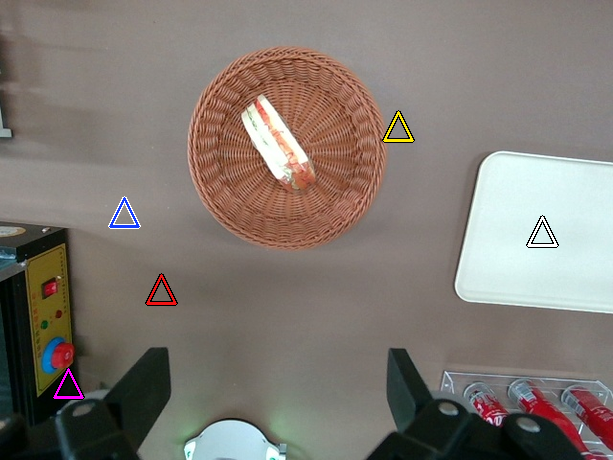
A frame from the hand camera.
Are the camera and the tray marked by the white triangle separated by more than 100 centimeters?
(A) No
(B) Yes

(A)

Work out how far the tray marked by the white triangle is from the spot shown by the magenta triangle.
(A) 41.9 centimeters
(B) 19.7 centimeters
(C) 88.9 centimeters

(C)

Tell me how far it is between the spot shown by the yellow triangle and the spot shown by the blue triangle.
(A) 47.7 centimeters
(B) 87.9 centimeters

(A)

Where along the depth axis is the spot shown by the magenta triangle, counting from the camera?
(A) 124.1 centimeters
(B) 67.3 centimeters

(B)

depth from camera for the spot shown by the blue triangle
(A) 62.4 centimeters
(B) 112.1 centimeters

(A)

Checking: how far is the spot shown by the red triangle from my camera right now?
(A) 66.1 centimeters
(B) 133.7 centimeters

(A)

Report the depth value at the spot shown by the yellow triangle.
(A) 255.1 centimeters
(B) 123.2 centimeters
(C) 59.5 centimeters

(C)

